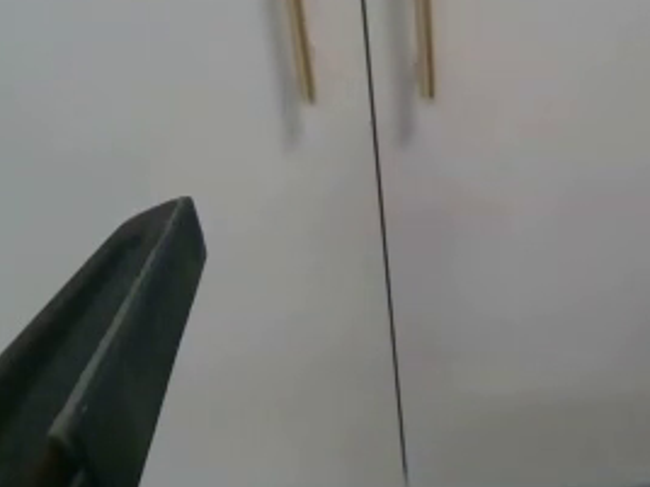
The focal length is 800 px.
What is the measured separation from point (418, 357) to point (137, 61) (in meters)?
0.337

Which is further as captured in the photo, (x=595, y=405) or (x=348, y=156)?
(x=595, y=405)

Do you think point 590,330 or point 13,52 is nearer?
point 13,52

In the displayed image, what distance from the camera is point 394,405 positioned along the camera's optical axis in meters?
0.742

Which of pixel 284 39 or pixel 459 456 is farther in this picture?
pixel 459 456

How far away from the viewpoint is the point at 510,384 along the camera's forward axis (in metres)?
0.712

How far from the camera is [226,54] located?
55.4cm

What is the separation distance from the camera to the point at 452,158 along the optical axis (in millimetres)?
583

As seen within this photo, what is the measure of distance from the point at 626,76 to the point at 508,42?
8.8 cm

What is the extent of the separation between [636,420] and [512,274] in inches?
8.71

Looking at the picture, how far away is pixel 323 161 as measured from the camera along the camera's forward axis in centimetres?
59.5

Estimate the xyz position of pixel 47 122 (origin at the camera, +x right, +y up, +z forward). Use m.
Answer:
(-0.197, 0.087, 0.601)

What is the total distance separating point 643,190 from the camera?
0.581m

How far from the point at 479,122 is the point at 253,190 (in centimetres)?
17.8

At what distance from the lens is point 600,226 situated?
1.982 ft

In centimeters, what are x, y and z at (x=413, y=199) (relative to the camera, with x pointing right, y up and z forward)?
(6.7, 3.4, 60.8)

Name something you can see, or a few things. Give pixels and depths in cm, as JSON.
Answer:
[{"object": "cabinet doors", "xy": [357, 98], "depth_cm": 56.2}]

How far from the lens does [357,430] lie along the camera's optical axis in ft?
2.511
